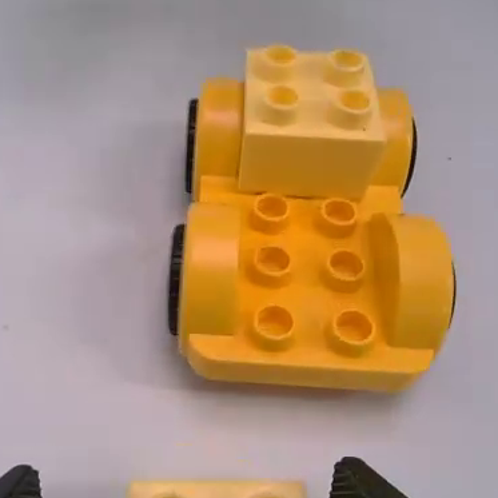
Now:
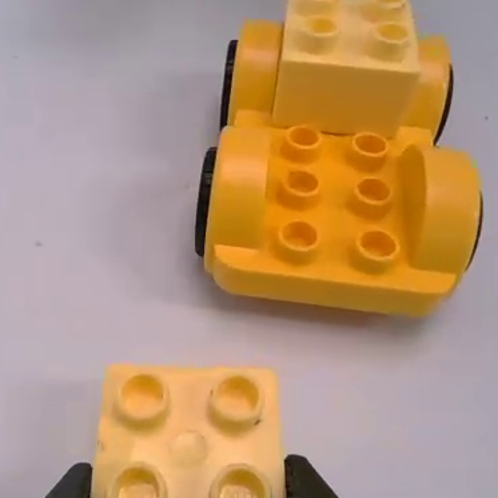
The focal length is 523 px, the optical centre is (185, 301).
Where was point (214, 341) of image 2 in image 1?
[193, 424]
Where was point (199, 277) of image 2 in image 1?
[171, 356]
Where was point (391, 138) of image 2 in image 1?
[360, 200]
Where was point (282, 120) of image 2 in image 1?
[248, 189]
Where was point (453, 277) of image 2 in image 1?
[431, 352]
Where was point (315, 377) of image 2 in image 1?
[298, 457]
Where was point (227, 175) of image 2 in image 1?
[198, 262]
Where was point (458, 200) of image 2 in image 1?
[432, 278]
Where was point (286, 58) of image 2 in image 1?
[249, 129]
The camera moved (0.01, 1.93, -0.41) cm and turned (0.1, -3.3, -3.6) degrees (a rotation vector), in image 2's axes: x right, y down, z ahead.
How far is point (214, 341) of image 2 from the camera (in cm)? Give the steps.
Same point in image 1: (193, 424)
Lens distortion: small
Without the rotation = (193, 424) rotated by (-0.1, 3.3, 3.6) degrees = (215, 426)
Shift in y = 426 - 341 = 85 px
Pixels from centre = 426 - 301 = 125 px
Depth = (focal length * move down - pixels from centre * move ahead) / shift = (523 * 1.93 - 125 * (-0.41)) / 85 = (1009.39 - (-51.25)) / 85 = 1060.64 / 85 = 12.5 cm
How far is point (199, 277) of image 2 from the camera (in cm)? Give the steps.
Same point in image 1: (171, 356)
Lens distortion: small
Without the rotation = (171, 356) rotated by (-0.1, 3.3, 3.6) degrees = (198, 357)
Shift in y = 357 - 277 = 80 px
Pixels from centre = 357 - 301 = 56 px
Depth = (focal length * move down - pixels from centre * move ahead) / shift = (523 * 1.93 - 56 * (-0.41)) / 80 = (1009.39 - (-22.96)) / 80 = 1032.35 / 80 = 12.9 cm
